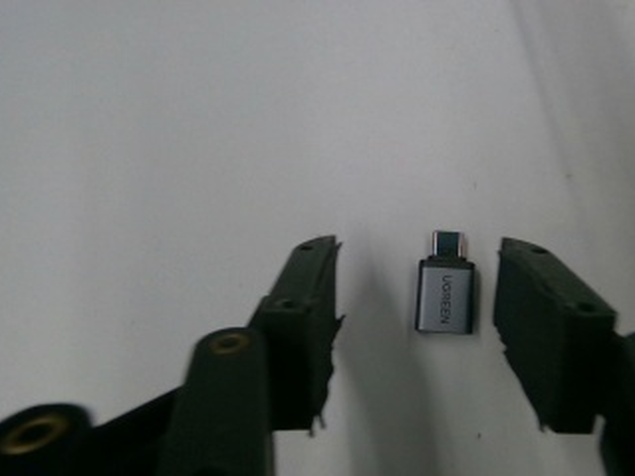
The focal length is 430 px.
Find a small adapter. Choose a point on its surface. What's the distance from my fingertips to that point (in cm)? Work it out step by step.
Where the fingertips would meet: pixel (408, 263), depth ≈ 11.2 cm
Small adapter: pixel (447, 270), depth ≈ 11.1 cm
Ahead = object depth − fingertip depth = 11.1 − 11.2 = -0.1 cm
Right of the fingertips ≈ 1.0 cm
Down from the fingertips ≈ 0.2 cm
Total distance = √(ahead² + right² + down²) = √((-0.1)² + 1.0² + 0.2²) = 1.0 cm
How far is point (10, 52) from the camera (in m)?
0.146
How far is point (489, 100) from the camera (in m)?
0.128
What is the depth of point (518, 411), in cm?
10.8
